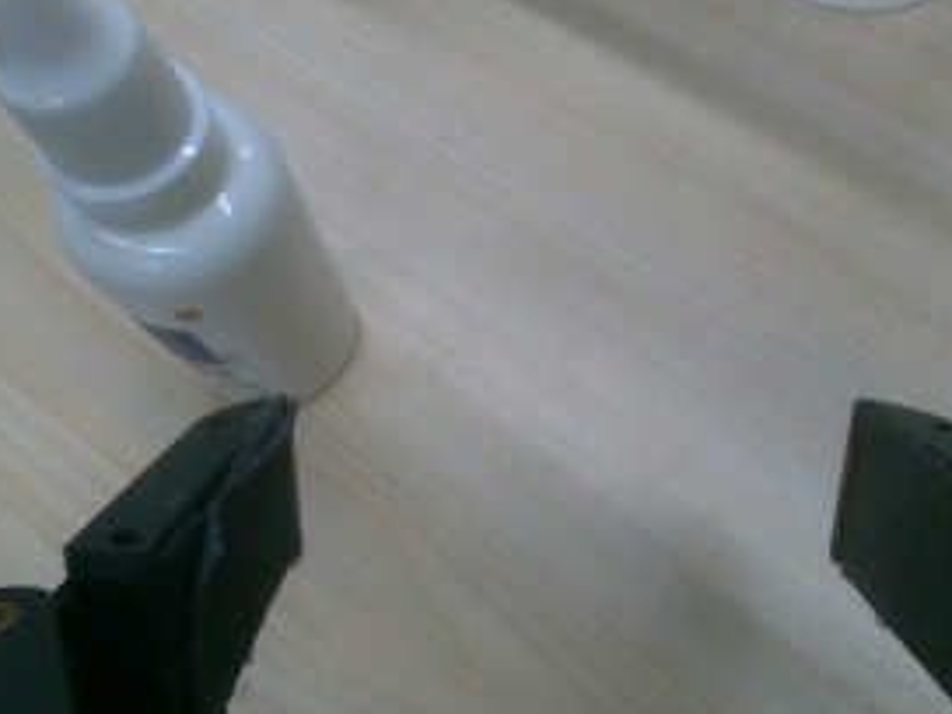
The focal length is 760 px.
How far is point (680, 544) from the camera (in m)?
0.129
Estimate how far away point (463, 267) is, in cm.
14.5
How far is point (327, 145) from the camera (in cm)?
15.5
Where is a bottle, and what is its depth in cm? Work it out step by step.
Pixel: (183, 222)
Edge pixels: (56, 221), (258, 124)
Size in pixels = sqrt((258 - 56)^2 + (221 - 124)^2) = 224 px
True size: about 2.5 cm
Distance from the camera = focal length * true size / size in pixels = 760 * 2.5 / 224 = 8.5 cm
